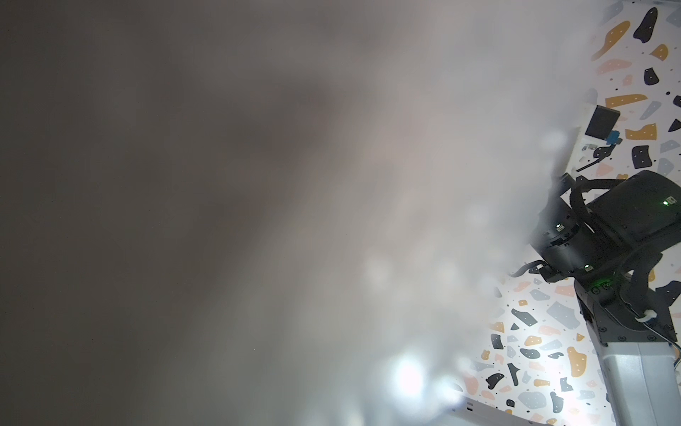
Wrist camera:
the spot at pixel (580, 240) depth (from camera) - 27.0 cm
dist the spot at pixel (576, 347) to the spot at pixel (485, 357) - 20.9 cm
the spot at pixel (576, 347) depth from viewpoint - 58.4 cm
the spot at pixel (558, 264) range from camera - 28.8 cm
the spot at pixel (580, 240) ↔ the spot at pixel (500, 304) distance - 46.0 cm
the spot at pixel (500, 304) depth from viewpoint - 65.0 cm
